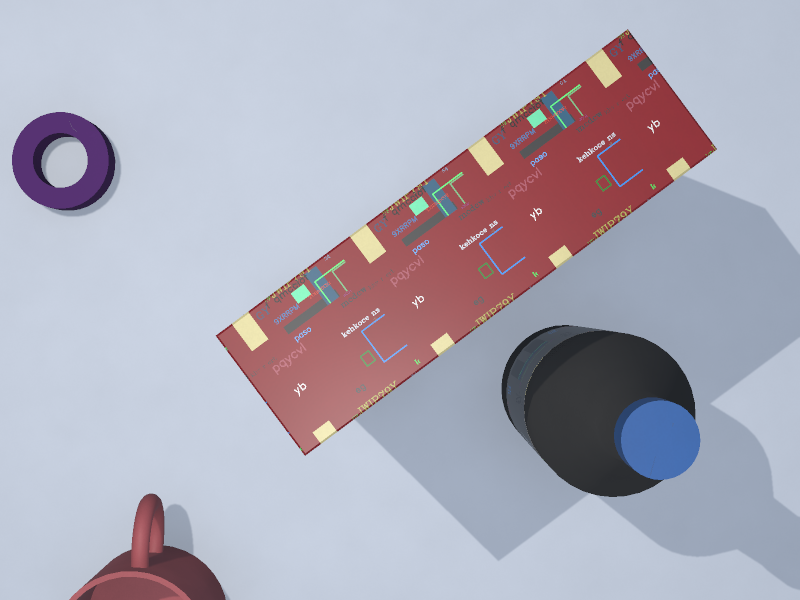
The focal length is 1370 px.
Question: Which is the more distant of the box at [466, 242] and the mug at [152, 566]?
Answer: the mug

Question: Which is the more distant of the bottle at [602, 408] and point [346, 556]?
Answer: point [346, 556]

Question: Which is the more distant of point [661, 179] and point [88, 59]?
Answer: point [88, 59]

Question: Which is the more distant of point [606, 104] and point [372, 502]?
Answer: point [372, 502]

